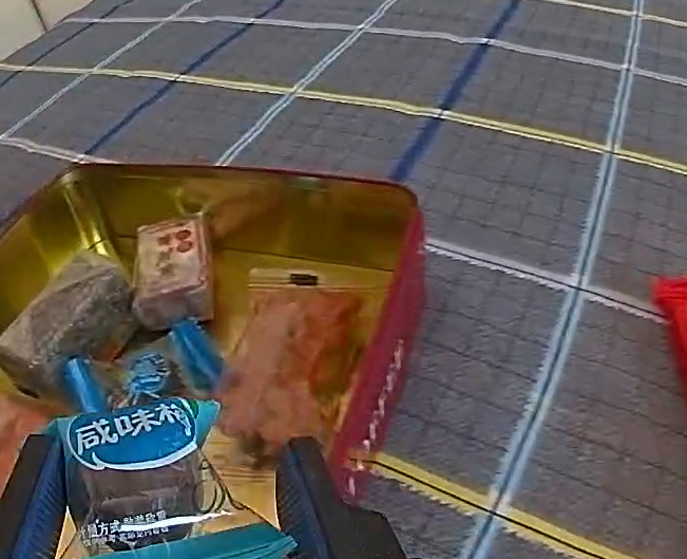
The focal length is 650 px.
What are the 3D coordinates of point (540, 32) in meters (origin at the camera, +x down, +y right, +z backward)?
(-0.179, 0.156, -0.448)

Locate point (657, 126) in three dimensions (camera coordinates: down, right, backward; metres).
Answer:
(-0.087, 0.191, -0.347)

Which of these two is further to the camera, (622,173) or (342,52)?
(342,52)

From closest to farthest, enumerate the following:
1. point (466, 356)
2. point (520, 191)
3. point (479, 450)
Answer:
1. point (479, 450)
2. point (466, 356)
3. point (520, 191)

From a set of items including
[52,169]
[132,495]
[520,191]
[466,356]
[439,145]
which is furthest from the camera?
[52,169]

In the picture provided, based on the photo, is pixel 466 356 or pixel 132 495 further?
pixel 466 356

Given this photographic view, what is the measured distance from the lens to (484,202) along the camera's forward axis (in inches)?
12.31

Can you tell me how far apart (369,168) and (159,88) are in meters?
0.20

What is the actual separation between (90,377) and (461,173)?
0.683ft

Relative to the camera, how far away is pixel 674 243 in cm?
27.9

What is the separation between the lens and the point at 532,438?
219 millimetres

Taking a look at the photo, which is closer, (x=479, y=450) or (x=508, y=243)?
(x=479, y=450)

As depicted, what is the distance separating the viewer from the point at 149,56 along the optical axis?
1.667ft

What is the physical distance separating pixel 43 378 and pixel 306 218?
0.13 meters

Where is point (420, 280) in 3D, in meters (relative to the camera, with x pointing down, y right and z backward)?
(0.000, 0.030, -0.250)

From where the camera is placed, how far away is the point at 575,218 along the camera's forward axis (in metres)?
0.30

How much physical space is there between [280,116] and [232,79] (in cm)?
7.6

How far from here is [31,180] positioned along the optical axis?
384 millimetres

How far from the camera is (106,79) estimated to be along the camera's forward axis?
0.49m

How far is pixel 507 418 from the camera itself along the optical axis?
0.742 ft

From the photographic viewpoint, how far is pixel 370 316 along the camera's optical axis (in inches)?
9.78

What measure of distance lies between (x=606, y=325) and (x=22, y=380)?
23.4 centimetres

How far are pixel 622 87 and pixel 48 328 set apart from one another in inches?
14.32
